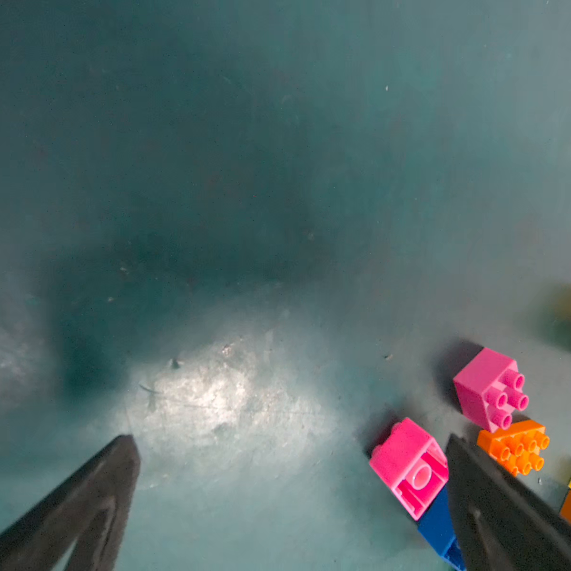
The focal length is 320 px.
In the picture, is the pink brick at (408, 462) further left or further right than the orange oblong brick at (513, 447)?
left
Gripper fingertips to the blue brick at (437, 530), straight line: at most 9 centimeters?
no
